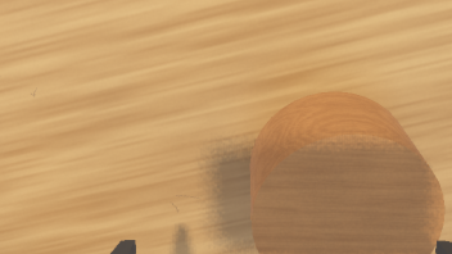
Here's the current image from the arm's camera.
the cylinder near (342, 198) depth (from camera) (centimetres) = 14.8
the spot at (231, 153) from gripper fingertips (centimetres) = 6.1
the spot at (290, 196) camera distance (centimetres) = 14.8
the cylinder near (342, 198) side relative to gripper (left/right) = right
